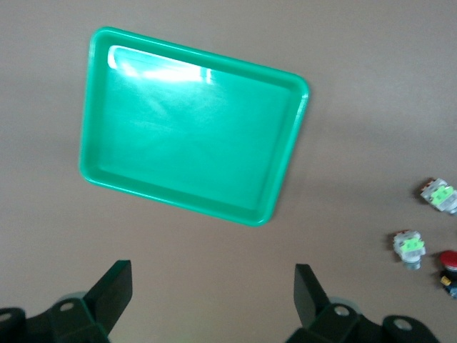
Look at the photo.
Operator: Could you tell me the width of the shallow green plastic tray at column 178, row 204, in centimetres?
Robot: 33.8 centimetres
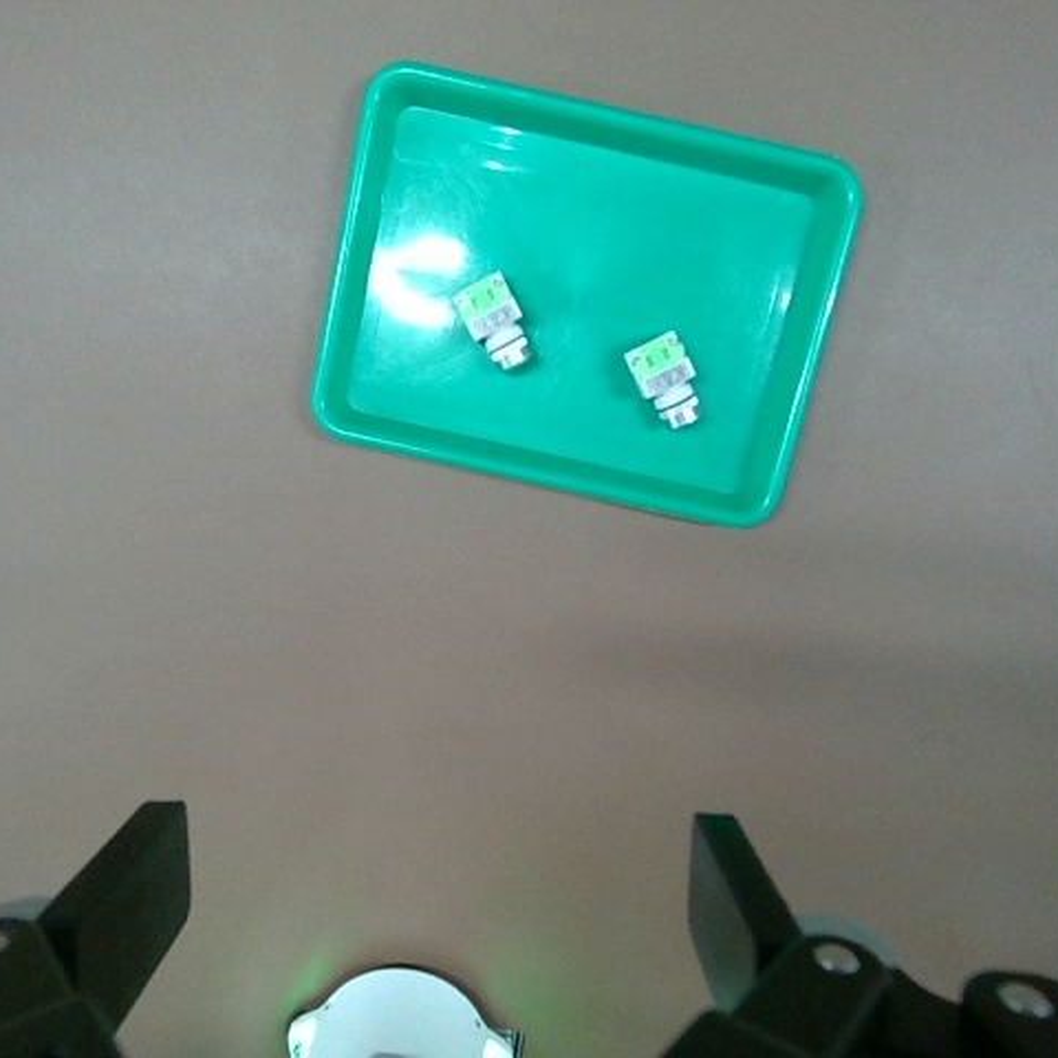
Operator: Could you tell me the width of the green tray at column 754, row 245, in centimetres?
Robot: 33.7 centimetres
